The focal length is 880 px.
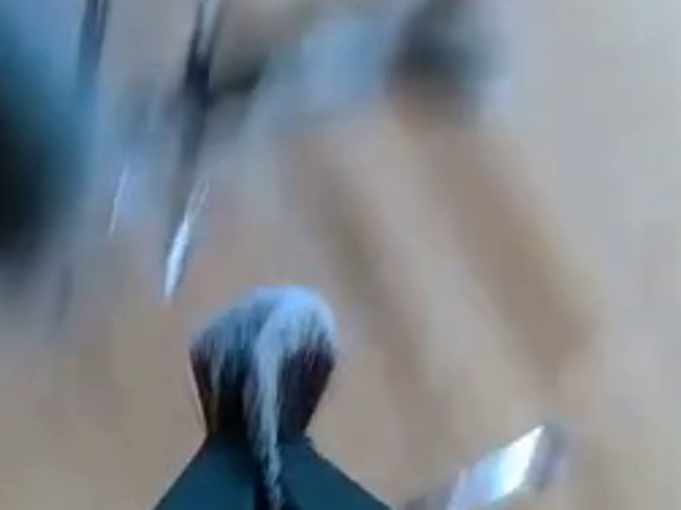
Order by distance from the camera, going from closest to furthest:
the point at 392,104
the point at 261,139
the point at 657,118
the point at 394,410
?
the point at 394,410, the point at 261,139, the point at 392,104, the point at 657,118

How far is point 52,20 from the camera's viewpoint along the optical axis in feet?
1.01

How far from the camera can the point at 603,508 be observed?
311mm

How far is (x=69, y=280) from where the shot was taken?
27.5cm

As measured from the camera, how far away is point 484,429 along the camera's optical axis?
1.005ft

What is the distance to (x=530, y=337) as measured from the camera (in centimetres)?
32.7

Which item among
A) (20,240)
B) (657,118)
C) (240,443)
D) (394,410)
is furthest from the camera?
(657,118)

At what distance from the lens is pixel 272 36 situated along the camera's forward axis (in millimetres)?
340

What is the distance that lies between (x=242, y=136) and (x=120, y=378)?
10.1cm

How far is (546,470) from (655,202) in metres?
0.12

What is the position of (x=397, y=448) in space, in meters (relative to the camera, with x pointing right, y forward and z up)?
(0.018, 0.293, -0.064)

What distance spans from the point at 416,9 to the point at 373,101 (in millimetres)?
50

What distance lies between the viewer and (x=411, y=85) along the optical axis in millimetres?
353

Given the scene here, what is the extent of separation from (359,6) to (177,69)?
82 millimetres

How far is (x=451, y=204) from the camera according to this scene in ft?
1.11

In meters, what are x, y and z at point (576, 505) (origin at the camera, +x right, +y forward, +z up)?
(0.078, 0.308, -0.085)

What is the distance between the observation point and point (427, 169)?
340mm

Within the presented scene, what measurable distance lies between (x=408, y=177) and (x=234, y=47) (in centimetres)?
8.1

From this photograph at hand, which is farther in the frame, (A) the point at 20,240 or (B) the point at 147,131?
(B) the point at 147,131

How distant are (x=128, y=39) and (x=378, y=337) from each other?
0.14 m

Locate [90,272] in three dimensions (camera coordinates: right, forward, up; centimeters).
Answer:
(-8.1, 27.8, -0.5)

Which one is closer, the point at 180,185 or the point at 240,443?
the point at 240,443
